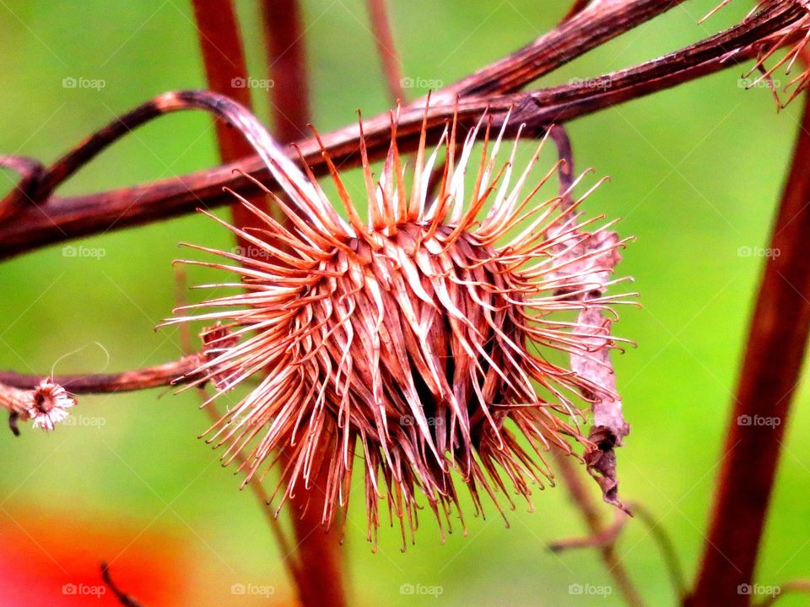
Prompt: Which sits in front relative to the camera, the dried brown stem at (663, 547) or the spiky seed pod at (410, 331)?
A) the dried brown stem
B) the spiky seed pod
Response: B) the spiky seed pod

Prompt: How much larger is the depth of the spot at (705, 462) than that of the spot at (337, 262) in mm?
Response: 28 mm

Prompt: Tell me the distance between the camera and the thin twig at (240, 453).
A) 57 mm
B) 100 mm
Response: B) 100 mm

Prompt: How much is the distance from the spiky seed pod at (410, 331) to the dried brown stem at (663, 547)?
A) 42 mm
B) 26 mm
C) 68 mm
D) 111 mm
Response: A) 42 mm

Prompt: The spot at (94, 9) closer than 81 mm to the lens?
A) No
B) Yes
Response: A) No

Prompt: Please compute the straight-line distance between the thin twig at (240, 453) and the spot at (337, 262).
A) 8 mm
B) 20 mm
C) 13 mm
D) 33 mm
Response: D) 33 mm

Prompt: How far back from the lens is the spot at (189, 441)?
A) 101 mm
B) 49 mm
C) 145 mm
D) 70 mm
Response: A) 101 mm

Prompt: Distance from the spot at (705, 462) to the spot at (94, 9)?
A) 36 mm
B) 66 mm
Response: B) 66 mm

